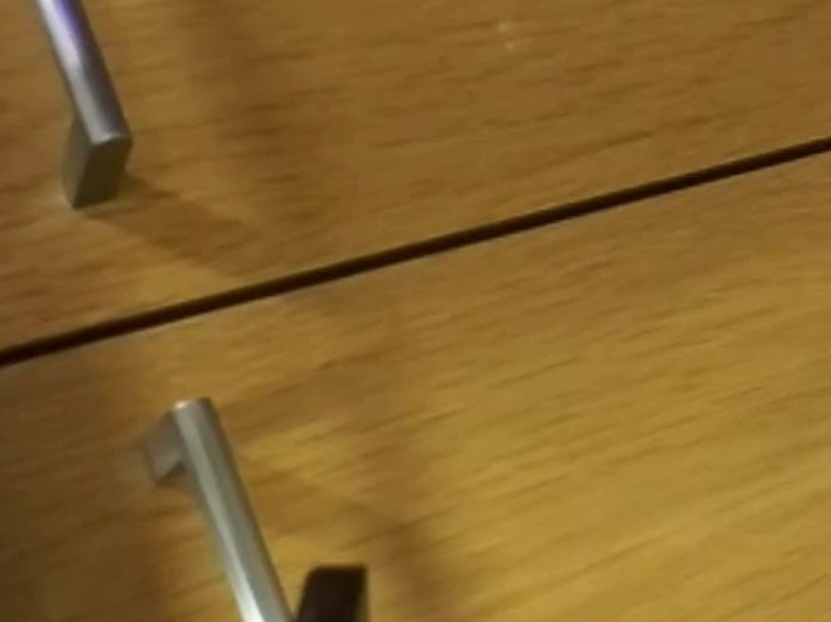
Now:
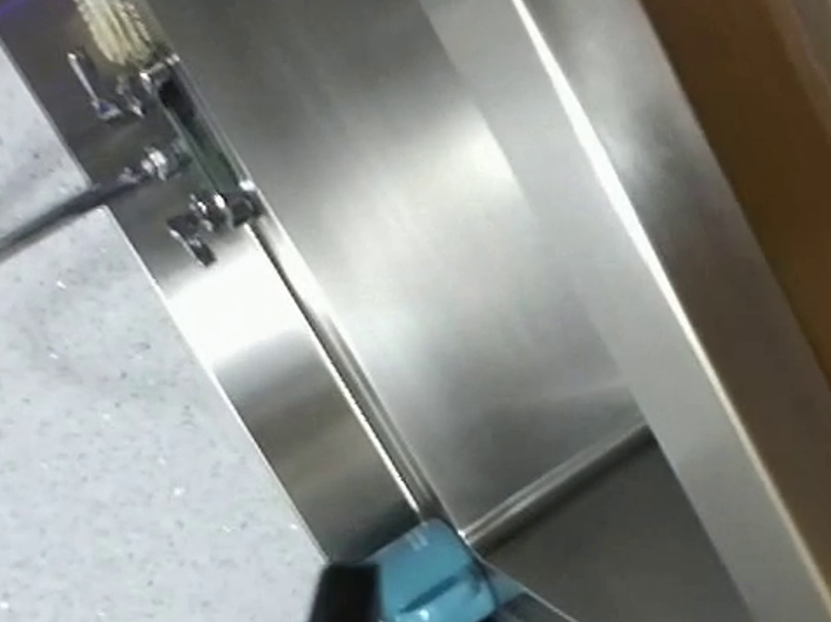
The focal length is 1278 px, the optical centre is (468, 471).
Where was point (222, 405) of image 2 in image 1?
out of view
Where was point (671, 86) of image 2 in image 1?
out of view
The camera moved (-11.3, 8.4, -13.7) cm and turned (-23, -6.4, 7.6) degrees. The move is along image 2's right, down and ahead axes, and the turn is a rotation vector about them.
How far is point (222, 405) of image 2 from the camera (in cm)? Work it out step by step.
In image 1: out of view, so can't triangulate
Depth by eye: about 106.6 cm
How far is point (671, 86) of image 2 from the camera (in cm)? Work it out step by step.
In image 1: out of view, so can't triangulate
Depth by eye: about 38.7 cm
